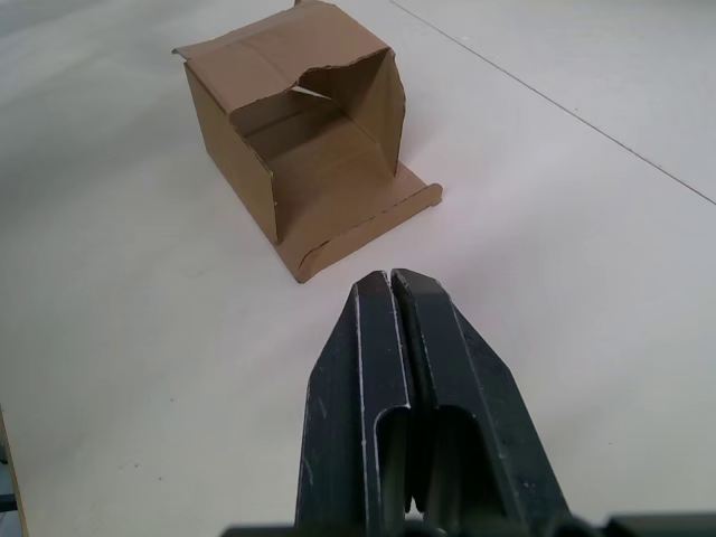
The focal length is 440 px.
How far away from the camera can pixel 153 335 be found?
0.751 ft

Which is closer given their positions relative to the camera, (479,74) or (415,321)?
(415,321)

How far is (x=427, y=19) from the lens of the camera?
1.316 feet

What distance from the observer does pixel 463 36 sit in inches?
15.17

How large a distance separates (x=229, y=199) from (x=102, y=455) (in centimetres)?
16.0

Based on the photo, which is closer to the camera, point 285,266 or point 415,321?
point 415,321

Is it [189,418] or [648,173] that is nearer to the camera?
[189,418]

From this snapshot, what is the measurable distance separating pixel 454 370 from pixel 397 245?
197 millimetres

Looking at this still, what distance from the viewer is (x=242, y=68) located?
244mm

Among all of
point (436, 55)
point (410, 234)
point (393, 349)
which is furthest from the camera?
point (436, 55)

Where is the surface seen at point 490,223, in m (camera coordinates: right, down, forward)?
(0.080, -0.025, 0.264)

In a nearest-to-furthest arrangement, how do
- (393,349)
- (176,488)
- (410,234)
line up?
1. (393,349)
2. (176,488)
3. (410,234)

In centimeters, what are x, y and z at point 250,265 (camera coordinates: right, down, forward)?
(-6.3, 0.0, 25.3)

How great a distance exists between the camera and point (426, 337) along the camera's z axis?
68 millimetres

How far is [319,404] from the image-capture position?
0.063 meters

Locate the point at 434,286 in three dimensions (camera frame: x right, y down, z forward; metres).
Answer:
(0.014, 0.004, 0.081)

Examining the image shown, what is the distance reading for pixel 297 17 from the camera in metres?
0.272

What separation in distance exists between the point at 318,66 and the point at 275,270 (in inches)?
4.57

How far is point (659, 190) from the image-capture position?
0.273 meters

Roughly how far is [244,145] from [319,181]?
0.060m

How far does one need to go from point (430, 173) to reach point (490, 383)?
0.794 feet

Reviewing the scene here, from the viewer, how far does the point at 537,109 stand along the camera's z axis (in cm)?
32.7
